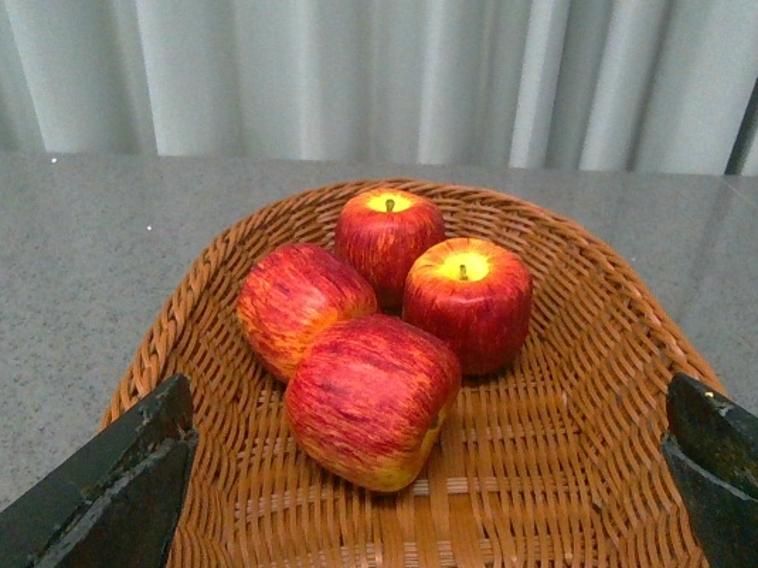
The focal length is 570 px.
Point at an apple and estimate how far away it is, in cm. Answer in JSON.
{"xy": [371, 393], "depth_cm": 21.7}
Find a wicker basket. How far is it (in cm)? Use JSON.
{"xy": [544, 492], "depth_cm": 24.7}
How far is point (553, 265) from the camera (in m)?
0.346
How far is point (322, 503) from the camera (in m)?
0.241
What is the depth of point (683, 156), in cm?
62.5
